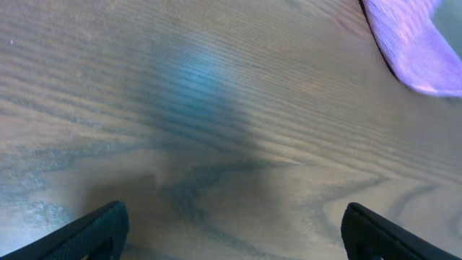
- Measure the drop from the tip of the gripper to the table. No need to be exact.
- 7 cm
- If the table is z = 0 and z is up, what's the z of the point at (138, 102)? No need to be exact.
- 0 cm
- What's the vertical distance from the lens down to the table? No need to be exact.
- 16 cm
